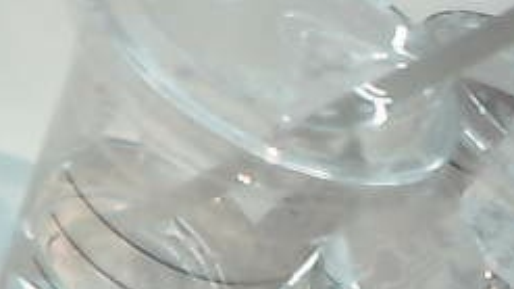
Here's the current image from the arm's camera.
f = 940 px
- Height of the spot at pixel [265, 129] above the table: 12.3 cm
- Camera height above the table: 23.0 cm
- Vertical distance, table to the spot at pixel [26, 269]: 3.9 cm
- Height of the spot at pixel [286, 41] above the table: 12.4 cm
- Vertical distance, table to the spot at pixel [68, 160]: 8.0 cm
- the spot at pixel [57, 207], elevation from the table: 6.7 cm
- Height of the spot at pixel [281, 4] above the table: 12.5 cm
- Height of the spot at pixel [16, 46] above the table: 0.0 cm
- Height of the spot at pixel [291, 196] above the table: 11.3 cm
